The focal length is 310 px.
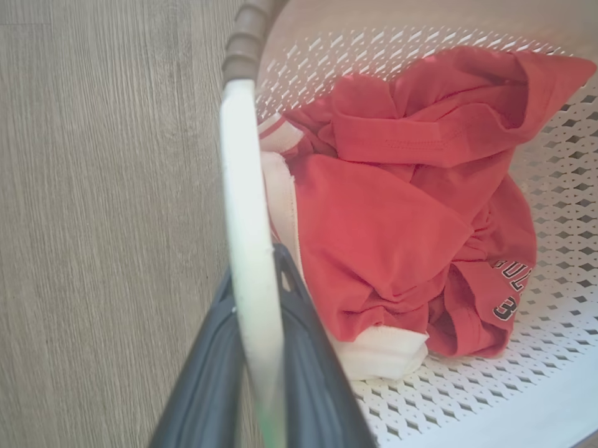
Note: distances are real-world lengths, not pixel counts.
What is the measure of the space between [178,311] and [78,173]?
0.489ft

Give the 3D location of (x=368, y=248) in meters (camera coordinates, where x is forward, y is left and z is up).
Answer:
(0.189, -0.041, -0.015)

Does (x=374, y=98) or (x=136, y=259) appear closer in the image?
(x=374, y=98)

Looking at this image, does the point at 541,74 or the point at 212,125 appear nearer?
the point at 541,74

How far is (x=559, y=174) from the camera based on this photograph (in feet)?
0.856

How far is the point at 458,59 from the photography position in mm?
183

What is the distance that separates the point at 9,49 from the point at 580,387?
482 mm

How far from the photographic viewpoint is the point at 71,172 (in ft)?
0.782

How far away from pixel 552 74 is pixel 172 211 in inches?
11.29

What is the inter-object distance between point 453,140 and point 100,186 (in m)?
0.274

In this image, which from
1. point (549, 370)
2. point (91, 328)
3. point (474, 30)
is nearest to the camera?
point (474, 30)

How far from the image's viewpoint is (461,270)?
0.771 ft

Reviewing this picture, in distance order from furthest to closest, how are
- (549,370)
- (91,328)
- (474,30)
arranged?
(91,328) > (549,370) > (474,30)

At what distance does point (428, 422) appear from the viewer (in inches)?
7.23

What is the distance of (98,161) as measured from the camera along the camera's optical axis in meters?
0.245

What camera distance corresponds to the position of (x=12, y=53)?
0.220 m

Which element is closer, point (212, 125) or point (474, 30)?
point (474, 30)

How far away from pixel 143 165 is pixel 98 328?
0.488ft

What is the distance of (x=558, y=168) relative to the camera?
0.855ft

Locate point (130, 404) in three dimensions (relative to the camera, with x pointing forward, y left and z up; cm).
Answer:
(25.9, 15.1, -16.3)

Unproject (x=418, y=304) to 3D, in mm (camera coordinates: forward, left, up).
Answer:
(219, -82, -56)

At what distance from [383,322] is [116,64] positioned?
303 mm

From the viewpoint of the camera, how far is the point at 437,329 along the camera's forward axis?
0.233 meters
